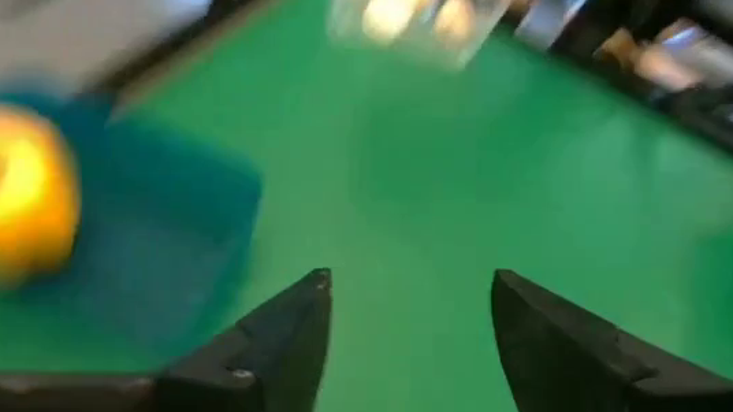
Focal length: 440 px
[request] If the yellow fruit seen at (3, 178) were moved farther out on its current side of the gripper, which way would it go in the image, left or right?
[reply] left
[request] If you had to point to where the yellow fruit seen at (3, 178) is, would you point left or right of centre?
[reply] left
